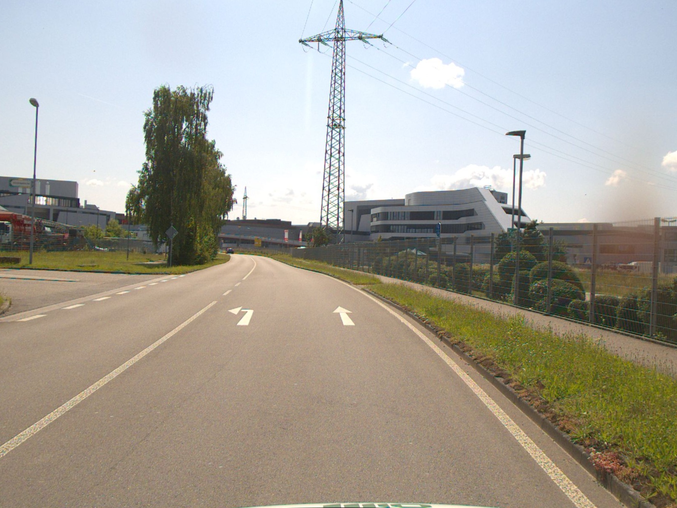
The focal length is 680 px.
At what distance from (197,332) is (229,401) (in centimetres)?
609

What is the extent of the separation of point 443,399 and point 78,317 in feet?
36.1

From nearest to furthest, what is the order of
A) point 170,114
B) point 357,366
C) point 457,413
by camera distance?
point 457,413 < point 357,366 < point 170,114

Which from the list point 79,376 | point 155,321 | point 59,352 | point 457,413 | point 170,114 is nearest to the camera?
point 457,413

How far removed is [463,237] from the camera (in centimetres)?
2606

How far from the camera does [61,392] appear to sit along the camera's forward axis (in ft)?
24.1

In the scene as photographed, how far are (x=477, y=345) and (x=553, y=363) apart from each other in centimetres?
207

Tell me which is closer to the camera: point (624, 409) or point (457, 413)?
point (624, 409)

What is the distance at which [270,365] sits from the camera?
29.9 ft

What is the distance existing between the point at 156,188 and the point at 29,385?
2009 inches

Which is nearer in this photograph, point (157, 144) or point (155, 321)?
point (155, 321)

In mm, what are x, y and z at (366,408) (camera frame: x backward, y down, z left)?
(-6730, 1448, -275)

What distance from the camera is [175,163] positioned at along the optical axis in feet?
183

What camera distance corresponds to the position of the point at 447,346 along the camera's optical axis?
442 inches

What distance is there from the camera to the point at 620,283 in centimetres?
1364

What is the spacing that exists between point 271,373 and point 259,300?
12.8 meters

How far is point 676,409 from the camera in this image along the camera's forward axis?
5894 millimetres

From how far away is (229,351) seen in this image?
10356 millimetres

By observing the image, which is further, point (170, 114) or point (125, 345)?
point (170, 114)

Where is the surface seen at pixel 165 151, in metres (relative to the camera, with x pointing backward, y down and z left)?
(-56.51, -8.08, 14.31)

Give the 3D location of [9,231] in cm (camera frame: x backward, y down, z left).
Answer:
(-6332, -196, 3040)

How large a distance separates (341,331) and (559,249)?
6571mm

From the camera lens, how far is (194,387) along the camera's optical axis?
302 inches
